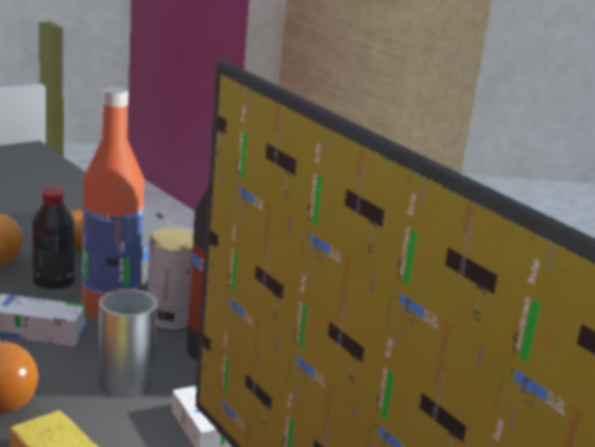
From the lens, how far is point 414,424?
0.602 meters

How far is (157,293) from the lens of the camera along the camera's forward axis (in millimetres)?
1217

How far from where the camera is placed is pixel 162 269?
1202 millimetres

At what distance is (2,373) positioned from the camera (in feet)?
3.259

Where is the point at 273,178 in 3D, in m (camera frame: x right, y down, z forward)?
(-0.018, -0.032, 0.700)

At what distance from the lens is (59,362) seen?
3.741 feet

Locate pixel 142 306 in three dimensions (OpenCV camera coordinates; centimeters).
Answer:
(-18.1, 9.7, 110.7)

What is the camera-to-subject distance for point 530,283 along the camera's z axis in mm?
505

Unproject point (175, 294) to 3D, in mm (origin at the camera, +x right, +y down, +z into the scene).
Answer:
(-156, 91, 1213)

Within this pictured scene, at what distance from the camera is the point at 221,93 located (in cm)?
74.6

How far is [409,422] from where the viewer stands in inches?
23.85

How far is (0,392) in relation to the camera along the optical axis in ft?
3.255
